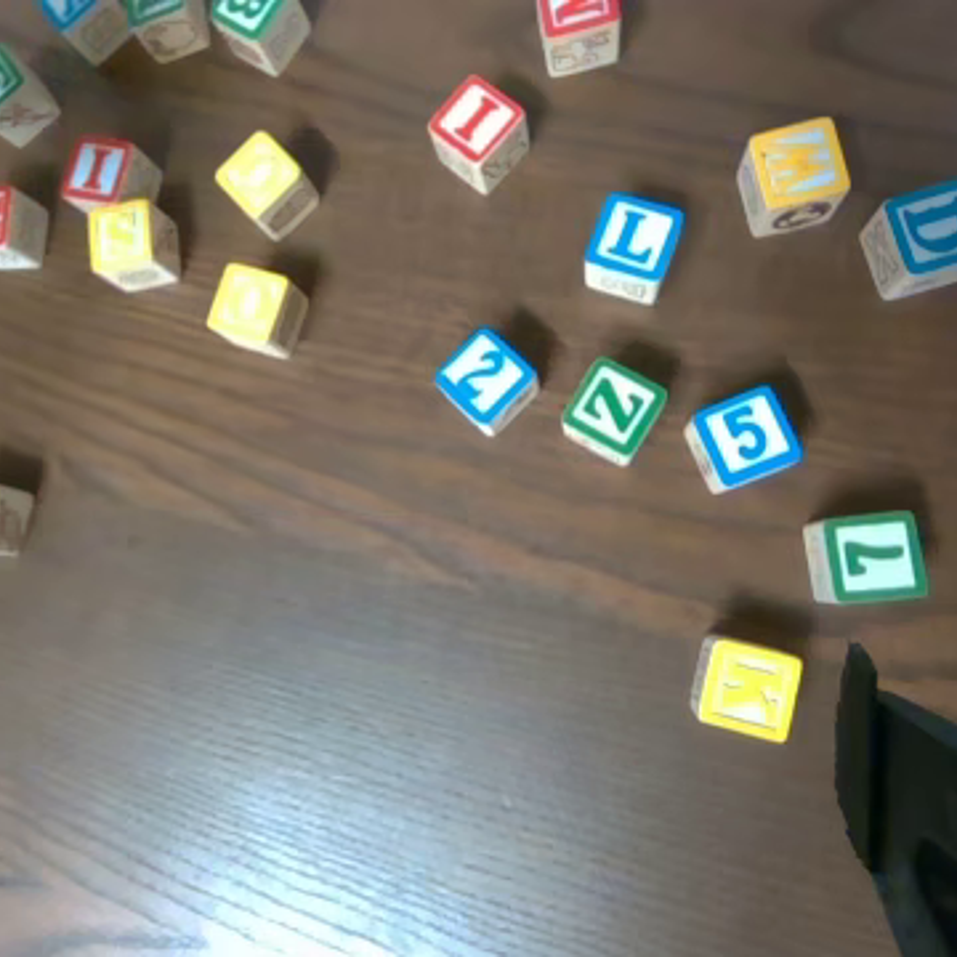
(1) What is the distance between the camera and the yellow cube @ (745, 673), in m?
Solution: Around 0.304 m.
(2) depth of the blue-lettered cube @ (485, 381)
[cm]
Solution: Somewhere near 33.8 cm.
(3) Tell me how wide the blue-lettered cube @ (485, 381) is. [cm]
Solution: Approximately 3.3 cm.
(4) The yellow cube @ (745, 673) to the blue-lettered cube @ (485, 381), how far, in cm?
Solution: 14.3 cm
